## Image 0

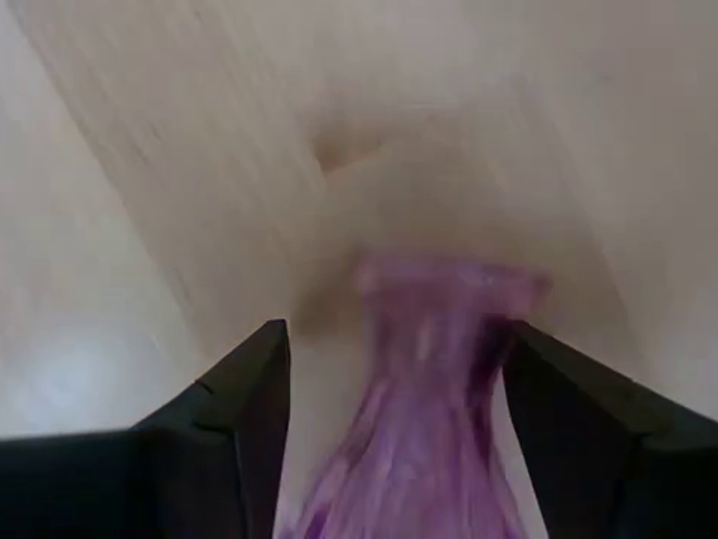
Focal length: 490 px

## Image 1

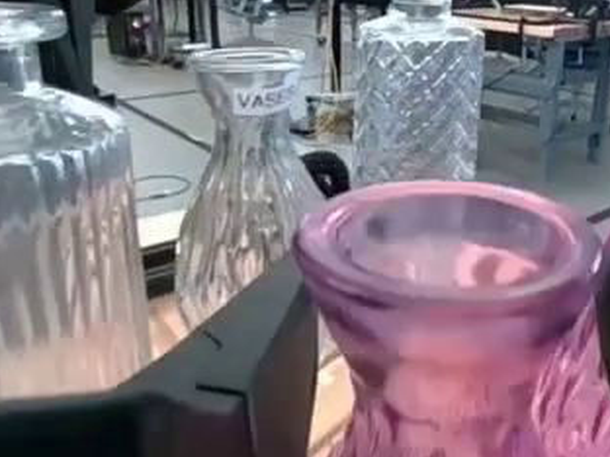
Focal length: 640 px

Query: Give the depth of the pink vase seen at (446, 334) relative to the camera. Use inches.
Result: 3.4 inches
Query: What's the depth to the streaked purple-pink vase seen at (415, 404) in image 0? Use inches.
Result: 4.7 inches
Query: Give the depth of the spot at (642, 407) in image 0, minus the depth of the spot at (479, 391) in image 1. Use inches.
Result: -1.1 inches
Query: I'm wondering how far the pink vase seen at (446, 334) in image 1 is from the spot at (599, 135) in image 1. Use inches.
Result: 164.1 inches
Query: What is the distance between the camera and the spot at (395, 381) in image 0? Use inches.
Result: 4.7 inches
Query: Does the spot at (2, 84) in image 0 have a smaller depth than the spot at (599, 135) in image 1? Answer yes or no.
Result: yes
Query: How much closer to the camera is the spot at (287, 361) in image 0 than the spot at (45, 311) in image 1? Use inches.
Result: 1.4 inches
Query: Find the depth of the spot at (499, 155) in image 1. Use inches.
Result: 147.2 inches
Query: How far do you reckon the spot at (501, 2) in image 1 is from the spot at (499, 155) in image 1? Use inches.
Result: 37.6 inches
